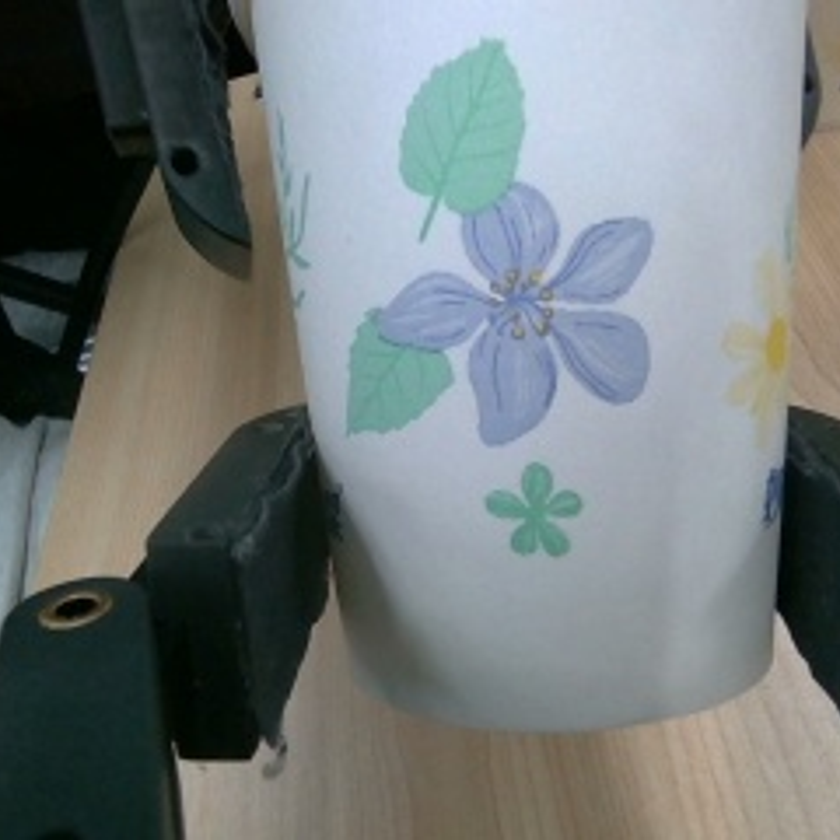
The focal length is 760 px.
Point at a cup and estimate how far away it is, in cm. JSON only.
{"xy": [537, 148], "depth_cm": 6.4}
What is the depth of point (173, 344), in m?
0.30
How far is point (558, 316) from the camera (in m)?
0.07
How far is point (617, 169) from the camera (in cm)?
6.5
